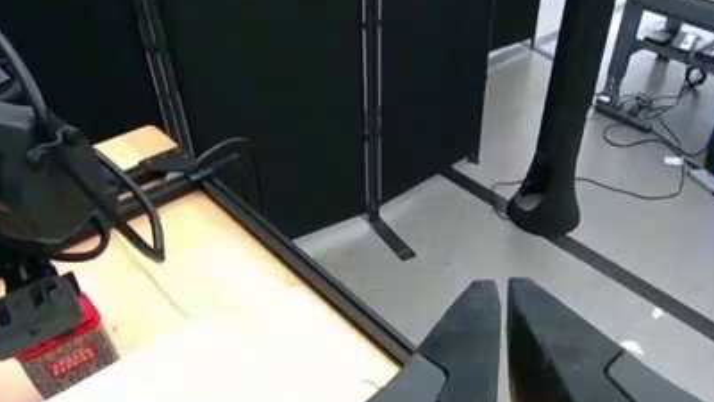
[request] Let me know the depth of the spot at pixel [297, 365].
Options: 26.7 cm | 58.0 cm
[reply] 58.0 cm
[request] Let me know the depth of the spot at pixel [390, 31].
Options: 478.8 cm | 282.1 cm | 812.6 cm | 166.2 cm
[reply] 166.2 cm
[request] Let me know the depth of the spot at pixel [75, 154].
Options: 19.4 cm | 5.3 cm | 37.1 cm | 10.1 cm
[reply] 37.1 cm
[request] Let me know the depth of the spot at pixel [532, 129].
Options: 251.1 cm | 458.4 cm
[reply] 251.1 cm
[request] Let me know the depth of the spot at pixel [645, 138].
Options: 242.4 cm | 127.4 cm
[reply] 242.4 cm
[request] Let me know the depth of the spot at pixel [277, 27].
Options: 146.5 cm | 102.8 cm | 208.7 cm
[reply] 146.5 cm
